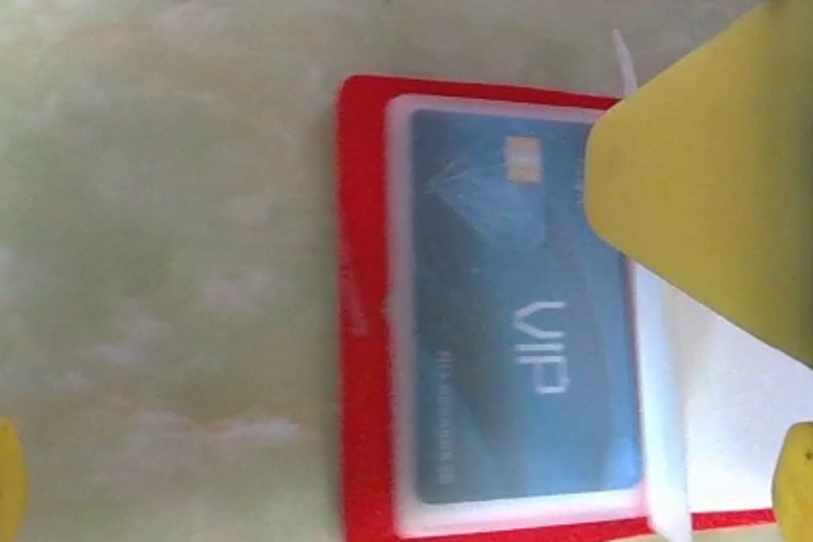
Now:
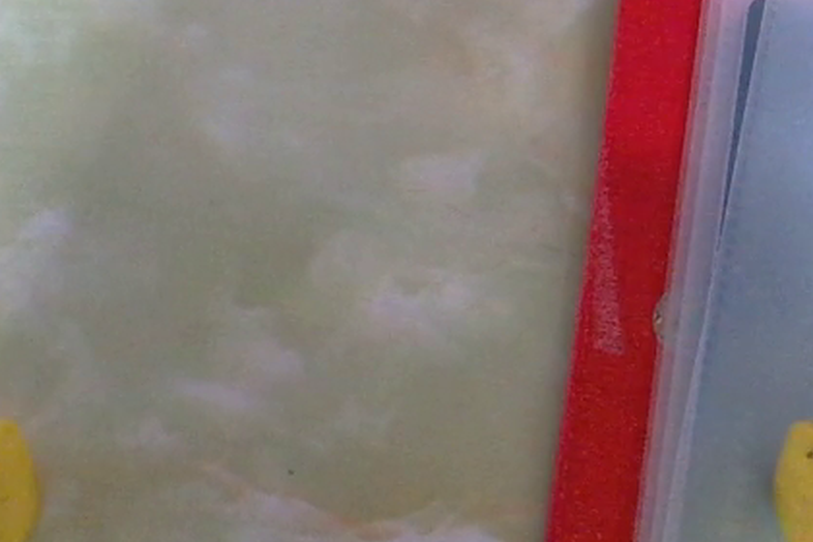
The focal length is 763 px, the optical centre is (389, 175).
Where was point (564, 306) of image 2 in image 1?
[326, 281]
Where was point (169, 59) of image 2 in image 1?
[71, 150]
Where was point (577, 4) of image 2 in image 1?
[323, 103]
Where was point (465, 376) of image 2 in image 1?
[268, 328]
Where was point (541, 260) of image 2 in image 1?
[310, 255]
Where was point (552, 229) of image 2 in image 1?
[316, 236]
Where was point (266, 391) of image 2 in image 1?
[144, 347]
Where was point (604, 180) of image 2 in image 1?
[345, 205]
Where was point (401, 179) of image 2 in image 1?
[221, 213]
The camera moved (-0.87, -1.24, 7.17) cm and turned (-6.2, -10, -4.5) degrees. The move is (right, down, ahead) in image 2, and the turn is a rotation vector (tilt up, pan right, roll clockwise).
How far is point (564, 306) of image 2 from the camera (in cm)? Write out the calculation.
Match in image 1: (326, 281)
Lens distortion: small
Corrected for the turn = (326, 281) rotated by (6.2, 10, 4.5) degrees = (455, 198)
Shift in x = 455 - 564 = -109 px
Pixels from centre = 455 - 389 = 66 px
Depth = (focal length × move right - pixels from centre × move ahead) / shift = (763 × (-0.87) - 66 × 7.17) / (-109) = (-663.81 - 473.22) / (-109) = -1137.03 / (-109) = 10.4 cm
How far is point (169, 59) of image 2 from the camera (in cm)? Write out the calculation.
Match in image 1: (71, 150)
Lens distortion: small
Corrected for the turn = (71, 150) rotated by (6.2, 10, 4.5) degrees = (221, 51)
Shift in x = 221 - 169 = 52 px
Pixels from centre = 221 - 389 = -168 px
Depth = (focal length × move right - pixels from centre × move ahead) / shift = (763 × (-0.87) - (-168) × 7.17) / 52 = (-663.81 - (-1204.56)) / 52 = 540.75 / 52 = 10.4 cm
